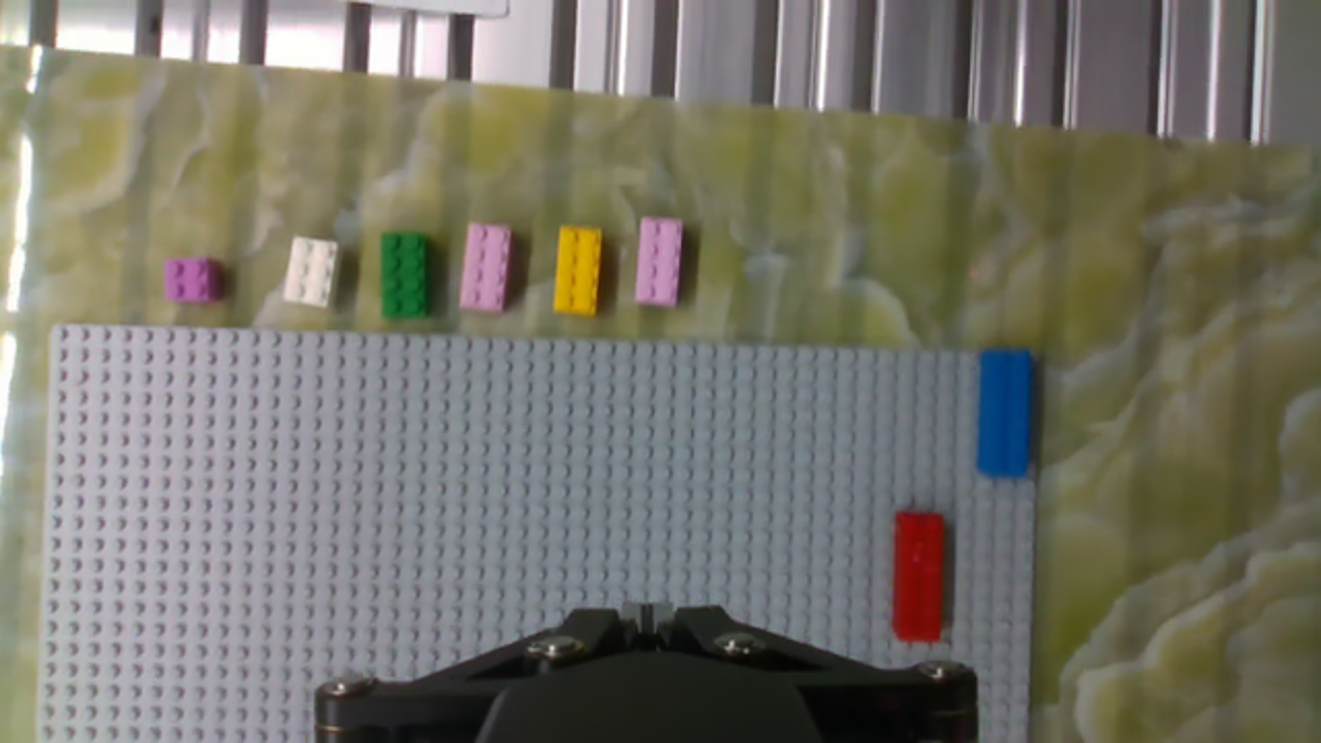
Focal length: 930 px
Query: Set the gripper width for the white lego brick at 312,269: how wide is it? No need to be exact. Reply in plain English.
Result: Measured across, the white lego brick at 312,269 comes to 19 mm.
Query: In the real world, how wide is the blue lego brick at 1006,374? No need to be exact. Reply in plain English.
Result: The width of the blue lego brick at 1006,374 is 19 mm.
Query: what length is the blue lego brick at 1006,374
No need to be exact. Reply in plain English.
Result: The physical length of the blue lego brick at 1006,374 comes to roughly 48 mm.
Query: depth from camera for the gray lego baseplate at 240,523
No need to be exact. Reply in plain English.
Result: From the lens, the gray lego baseplate at 240,523 is about 357 mm away.
